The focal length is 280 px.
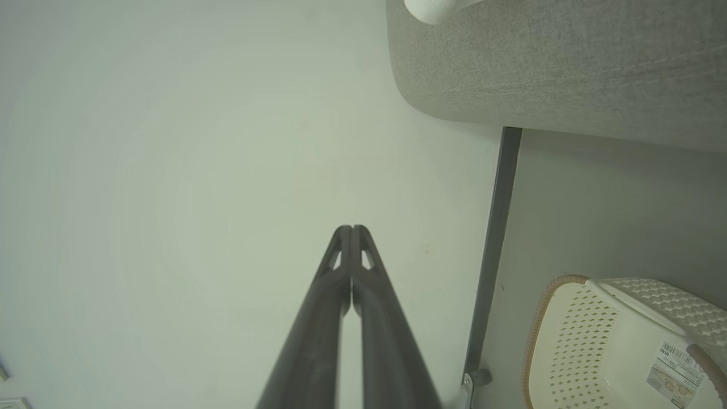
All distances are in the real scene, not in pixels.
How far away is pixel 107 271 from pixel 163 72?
43.1 centimetres

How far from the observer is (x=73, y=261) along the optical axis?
0.546 m

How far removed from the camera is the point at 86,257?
0.549 meters

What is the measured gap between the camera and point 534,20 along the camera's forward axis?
15.1cm

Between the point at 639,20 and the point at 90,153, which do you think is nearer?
the point at 639,20

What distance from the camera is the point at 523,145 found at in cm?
61.6

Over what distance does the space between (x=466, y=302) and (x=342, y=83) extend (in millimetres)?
649

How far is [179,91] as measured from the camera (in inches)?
18.48

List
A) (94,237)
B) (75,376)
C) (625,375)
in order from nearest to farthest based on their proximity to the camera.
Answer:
1. (625,375)
2. (94,237)
3. (75,376)

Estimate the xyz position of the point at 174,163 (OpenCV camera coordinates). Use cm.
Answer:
(-36.1, -11.8, 51.5)

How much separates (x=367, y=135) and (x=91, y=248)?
2.003 feet

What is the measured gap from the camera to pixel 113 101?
0.454 metres

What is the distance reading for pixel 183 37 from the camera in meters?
0.439

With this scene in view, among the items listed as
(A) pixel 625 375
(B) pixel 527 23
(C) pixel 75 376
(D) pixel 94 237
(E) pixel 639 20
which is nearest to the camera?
(E) pixel 639 20

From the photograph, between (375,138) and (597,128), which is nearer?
(597,128)

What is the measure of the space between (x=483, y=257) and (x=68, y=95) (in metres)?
0.917

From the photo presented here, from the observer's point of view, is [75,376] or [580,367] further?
[75,376]

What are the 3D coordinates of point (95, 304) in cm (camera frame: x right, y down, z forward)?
(-61.1, 17.8, 59.9)

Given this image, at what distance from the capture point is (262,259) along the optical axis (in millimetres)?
633

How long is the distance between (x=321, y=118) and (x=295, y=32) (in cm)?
14.3

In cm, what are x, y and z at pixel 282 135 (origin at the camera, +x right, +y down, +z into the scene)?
(-15.8, -17.3, 53.1)

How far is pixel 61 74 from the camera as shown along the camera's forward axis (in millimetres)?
419

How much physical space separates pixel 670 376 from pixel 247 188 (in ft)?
2.503
